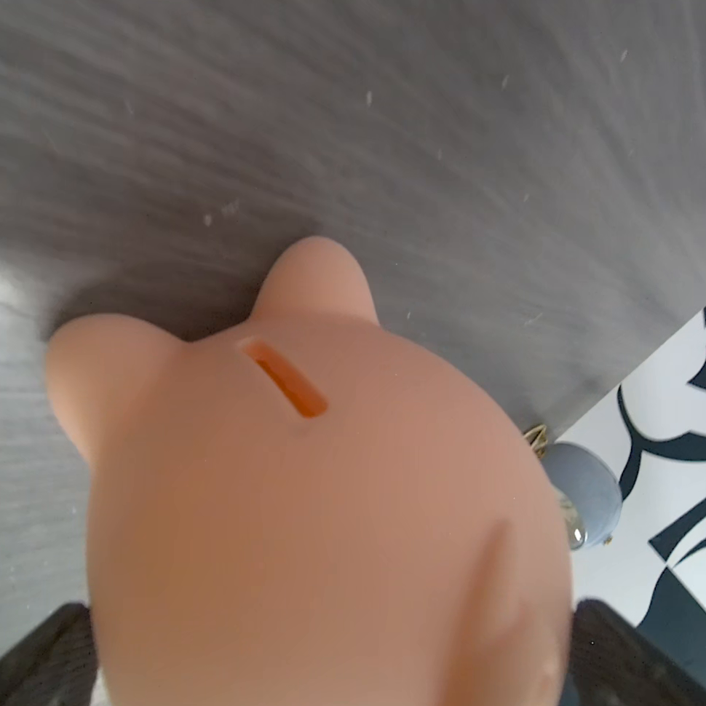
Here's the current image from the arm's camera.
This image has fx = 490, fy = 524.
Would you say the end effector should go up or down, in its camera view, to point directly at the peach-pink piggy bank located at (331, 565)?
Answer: up
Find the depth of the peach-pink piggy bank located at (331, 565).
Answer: around 75 mm
